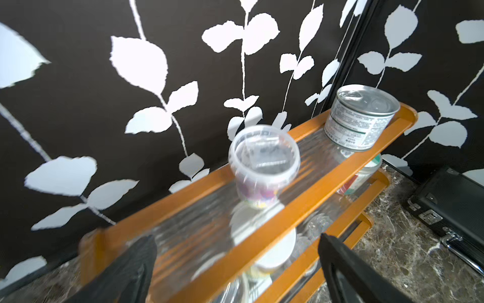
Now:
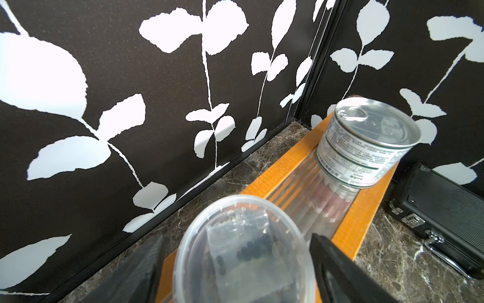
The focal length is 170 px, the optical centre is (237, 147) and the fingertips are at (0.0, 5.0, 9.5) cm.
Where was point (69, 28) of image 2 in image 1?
[165, 36]
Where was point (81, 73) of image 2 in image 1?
[165, 64]
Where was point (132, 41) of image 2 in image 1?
[197, 44]
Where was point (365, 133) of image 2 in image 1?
[356, 106]
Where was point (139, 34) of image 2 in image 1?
[201, 39]
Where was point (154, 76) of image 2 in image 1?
[206, 69]
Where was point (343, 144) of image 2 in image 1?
[340, 115]
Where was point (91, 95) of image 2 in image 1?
[168, 79]
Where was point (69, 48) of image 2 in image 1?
[163, 47]
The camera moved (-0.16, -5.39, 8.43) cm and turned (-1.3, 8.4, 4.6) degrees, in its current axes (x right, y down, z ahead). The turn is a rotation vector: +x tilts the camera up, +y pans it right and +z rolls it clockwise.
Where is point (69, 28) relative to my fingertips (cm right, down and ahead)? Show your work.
In image 1: (165, 36)
Lens distortion: small
With the camera's turn undone = (165, 36) rotated by (1.3, -8.4, -4.6) degrees = (122, 29)
Disparity in x = 122 − 69 = 53 px
Pixels from centre = 122 − 237 = -115 px
Depth = (focal length × move right − pixels from centre × move ahead) ÷ disparity = (170 × (-0.16) − (-115) × 8.43) ÷ 53 = (-27.2 − (-969.45)) ÷ 53 = 942.25 ÷ 53 = 17.8 cm
Right of the camera ≈ -17.8 cm
Down from the camera ≈ -11.6 cm
Offset = (right, down, depth) − fingertips = (-17.8, -11.6, 17.8) − (0.0, 5.0, 9.5) = (-17.8, -16.6, 8.3) cm
Between the fingers? no
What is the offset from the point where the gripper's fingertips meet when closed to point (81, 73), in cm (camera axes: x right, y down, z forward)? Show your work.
In image 1: (165, 64)
Lens distortion: small
With the camera's turn undone = (165, 64) rotated by (1.3, -8.4, -4.6) degrees = (125, 60)
Disparity in x = 125 − 81 = 44 px
Pixels from centre = 125 − 237 = -112 px
Depth = (focal length × move right − pixels from centre × move ahead) ÷ disparity = (170 × (-0.16) − (-112) × 8.43) ÷ 44 = (-27.2 − (-944.16)) ÷ 44 = 916.96 ÷ 44 = 20.8 cm
Right of the camera ≈ -19.2 cm
Down from the camera ≈ -8.4 cm
Offset = (right, down, depth) − fingertips = (-19.2, -8.4, 20.8) − (0.0, 5.0, 9.5) = (-19.2, -13.4, 11.3) cm
Between the fingers? no
